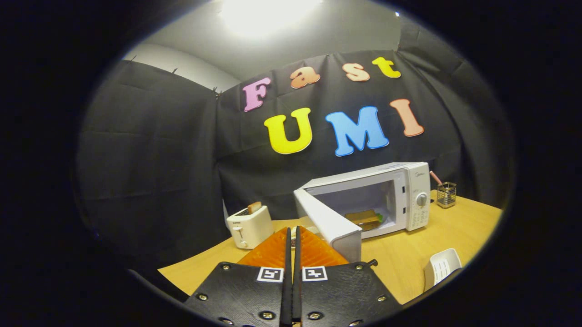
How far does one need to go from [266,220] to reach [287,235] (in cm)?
50.9

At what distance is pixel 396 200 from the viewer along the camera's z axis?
352 mm

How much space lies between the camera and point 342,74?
0.80 metres

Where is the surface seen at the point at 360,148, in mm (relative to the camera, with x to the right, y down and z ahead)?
(367, -132, 767)

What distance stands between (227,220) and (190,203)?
443mm

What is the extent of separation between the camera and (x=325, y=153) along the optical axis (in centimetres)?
83.1

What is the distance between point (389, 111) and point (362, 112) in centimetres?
18.5

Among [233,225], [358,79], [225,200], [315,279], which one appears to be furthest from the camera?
[225,200]

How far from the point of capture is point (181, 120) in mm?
725

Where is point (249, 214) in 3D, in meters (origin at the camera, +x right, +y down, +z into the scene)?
(-0.179, 0.204, 0.543)

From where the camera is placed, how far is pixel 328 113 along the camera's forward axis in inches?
32.54

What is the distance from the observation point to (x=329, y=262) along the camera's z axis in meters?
0.08

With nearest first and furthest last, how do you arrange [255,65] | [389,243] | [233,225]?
[389,243]
[233,225]
[255,65]

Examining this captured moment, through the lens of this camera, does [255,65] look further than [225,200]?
Yes

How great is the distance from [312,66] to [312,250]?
1.23 m

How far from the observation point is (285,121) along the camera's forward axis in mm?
910

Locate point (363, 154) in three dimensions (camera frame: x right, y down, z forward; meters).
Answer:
(0.383, -0.096, 0.761)

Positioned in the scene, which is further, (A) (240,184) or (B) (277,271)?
(A) (240,184)

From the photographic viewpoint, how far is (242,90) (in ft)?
3.38

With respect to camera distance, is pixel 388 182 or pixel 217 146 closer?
pixel 388 182

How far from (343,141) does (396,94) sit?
56.1 cm

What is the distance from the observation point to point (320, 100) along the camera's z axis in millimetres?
843

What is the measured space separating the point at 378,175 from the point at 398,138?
54.7 centimetres
